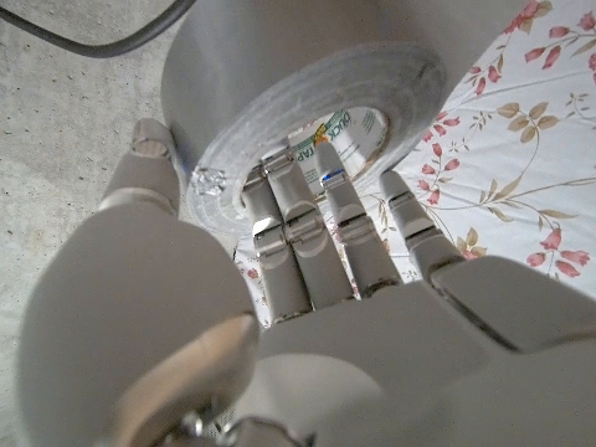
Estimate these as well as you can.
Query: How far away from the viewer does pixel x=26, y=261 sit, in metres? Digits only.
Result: 0.693
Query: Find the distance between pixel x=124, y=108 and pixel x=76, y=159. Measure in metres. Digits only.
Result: 0.181
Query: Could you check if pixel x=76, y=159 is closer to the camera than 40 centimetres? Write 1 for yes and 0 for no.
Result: 0
